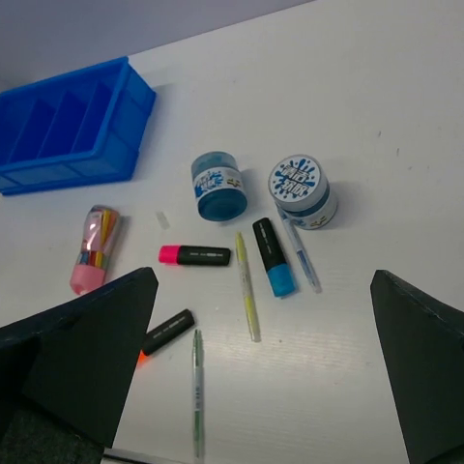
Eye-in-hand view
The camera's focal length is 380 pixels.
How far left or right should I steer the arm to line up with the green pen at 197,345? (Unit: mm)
left by 91 mm
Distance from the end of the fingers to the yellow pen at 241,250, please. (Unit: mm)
339 mm
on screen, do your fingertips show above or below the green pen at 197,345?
above
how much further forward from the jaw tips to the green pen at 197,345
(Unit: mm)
107 mm
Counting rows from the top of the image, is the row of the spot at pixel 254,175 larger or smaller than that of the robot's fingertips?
smaller
